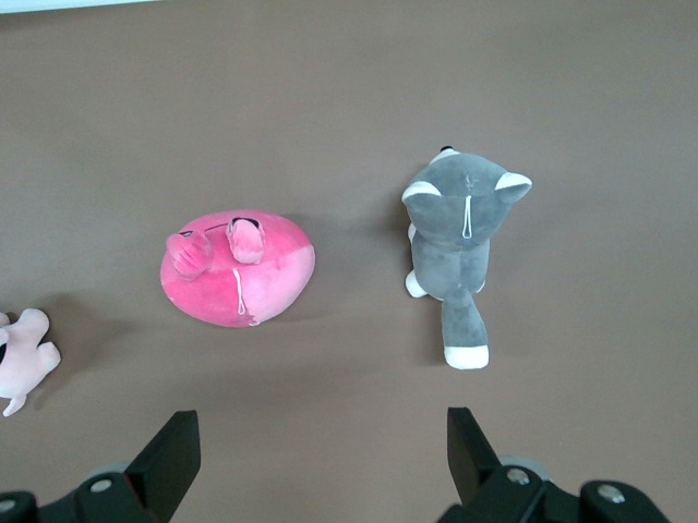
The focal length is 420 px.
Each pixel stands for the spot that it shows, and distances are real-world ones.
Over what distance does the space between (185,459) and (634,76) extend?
2.412 feet

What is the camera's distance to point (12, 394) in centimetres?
56.9

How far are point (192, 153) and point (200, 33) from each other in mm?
173

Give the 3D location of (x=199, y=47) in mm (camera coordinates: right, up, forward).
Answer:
(-221, 312, 605)

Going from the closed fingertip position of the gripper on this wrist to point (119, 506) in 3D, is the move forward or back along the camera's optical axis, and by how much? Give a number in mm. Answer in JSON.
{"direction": "back", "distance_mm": 69}

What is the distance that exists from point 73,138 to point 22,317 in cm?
26.6

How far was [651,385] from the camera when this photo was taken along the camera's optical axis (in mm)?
617

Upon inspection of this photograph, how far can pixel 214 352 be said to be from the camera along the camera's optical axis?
61.9 cm

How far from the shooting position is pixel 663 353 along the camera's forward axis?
0.615m

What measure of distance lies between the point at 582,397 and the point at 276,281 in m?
0.481

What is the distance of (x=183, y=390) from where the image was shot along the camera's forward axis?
62.1 cm

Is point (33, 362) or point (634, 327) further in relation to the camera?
point (634, 327)

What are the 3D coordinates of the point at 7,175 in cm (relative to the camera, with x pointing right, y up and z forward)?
(-50.4, 12.8, 61.2)

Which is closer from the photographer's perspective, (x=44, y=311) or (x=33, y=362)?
(x=33, y=362)

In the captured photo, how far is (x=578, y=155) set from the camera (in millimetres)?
607

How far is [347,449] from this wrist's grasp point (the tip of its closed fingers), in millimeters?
508

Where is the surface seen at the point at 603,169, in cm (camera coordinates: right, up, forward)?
(36.6, 13.6, 60.8)

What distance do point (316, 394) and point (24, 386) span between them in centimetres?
40.2

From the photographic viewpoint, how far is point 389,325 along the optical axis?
2.023ft

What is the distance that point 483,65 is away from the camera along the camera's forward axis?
604 millimetres

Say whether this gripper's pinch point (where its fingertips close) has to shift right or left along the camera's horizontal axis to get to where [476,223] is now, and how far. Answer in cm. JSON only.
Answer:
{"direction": "right", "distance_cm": 14.9}

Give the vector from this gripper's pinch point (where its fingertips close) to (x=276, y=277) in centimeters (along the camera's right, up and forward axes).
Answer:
(-7.5, 4.4, 32.1)

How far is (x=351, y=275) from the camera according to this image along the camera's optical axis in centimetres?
61.5

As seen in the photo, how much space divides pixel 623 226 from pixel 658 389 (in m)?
0.248
